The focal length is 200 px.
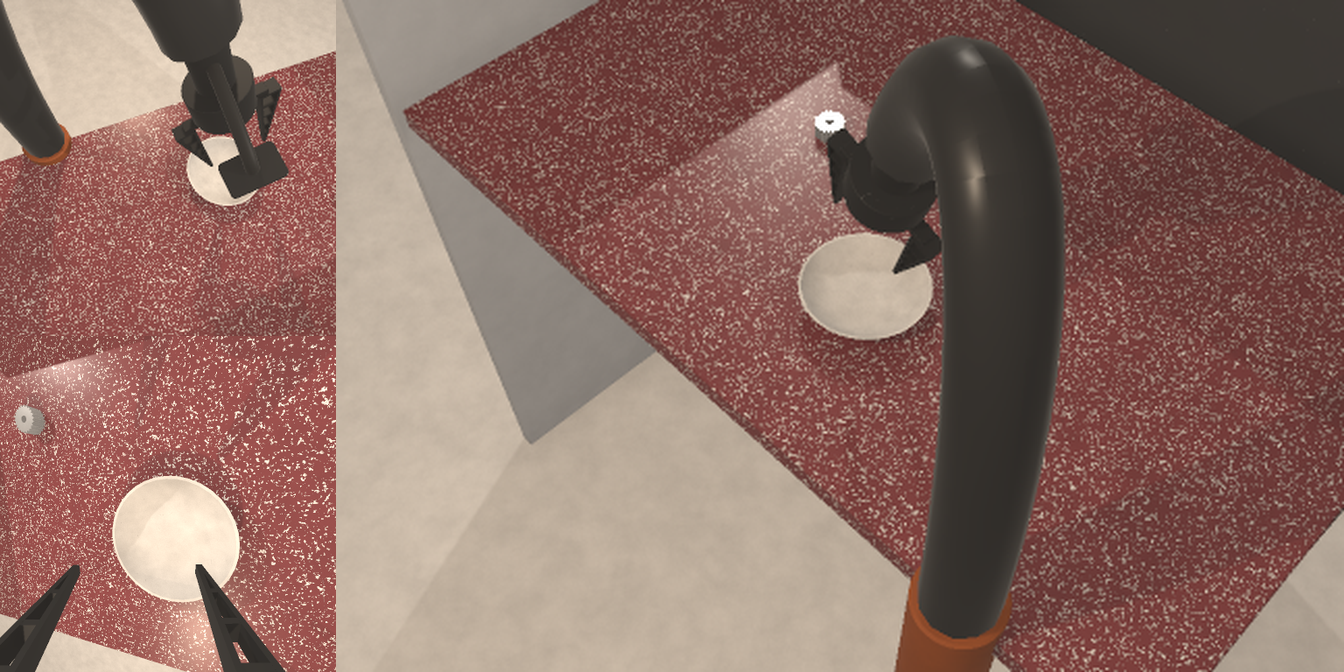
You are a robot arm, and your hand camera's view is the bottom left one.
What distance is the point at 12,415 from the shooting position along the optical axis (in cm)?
28.3

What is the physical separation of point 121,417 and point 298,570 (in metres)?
0.255

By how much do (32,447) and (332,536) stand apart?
0.379 m

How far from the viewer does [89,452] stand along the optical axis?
25.7cm

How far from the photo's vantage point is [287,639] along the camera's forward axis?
225 millimetres

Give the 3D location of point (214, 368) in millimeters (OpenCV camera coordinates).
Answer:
(46, -135, 205)

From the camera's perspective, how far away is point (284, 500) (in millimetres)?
206

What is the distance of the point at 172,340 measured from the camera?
0.691 ft

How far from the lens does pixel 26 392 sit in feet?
0.886

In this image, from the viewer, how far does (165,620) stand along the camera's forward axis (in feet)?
0.863

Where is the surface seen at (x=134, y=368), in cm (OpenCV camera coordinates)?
(-3.9, -15.3, 22.5)

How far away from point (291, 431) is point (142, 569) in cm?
21.3

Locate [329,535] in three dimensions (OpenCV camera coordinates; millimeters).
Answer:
(150, 29, 201)

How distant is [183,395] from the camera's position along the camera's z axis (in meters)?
0.216

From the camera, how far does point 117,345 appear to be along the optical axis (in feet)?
0.744
